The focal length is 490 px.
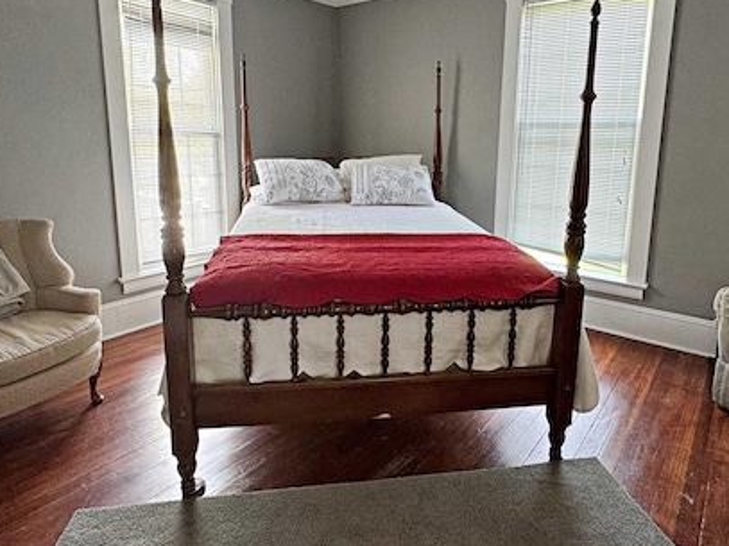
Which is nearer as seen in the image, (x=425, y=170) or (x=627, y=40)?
(x=627, y=40)

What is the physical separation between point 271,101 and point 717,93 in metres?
3.07

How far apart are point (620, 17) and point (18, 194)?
3.70m

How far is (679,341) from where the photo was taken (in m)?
3.07

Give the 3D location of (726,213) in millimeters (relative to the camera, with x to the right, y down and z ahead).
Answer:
(2119, -354, 2736)

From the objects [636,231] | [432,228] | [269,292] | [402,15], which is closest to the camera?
[269,292]

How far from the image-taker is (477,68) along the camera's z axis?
3484 mm

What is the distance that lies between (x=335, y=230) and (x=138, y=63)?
5.97 feet

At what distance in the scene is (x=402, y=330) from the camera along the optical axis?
1802 millimetres

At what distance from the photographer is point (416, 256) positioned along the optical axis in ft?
6.38

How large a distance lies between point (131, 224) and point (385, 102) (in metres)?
2.20

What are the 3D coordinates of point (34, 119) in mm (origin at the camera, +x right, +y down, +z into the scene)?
(-1819, -870, 2734)

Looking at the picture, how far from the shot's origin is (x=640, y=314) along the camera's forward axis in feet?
10.5

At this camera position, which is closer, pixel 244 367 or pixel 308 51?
pixel 244 367

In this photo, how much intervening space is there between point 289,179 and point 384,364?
1947mm

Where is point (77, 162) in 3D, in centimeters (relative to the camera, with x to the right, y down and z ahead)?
(-170, -68, 296)

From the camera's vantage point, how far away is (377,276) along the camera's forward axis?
5.73 ft

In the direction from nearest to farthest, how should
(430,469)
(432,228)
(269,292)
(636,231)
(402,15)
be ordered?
(269,292), (430,469), (432,228), (636,231), (402,15)

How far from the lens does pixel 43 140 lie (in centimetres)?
280

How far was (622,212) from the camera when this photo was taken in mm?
3145

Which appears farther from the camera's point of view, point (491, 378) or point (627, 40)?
point (627, 40)

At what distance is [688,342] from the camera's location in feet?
9.98

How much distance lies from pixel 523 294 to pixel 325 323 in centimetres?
72
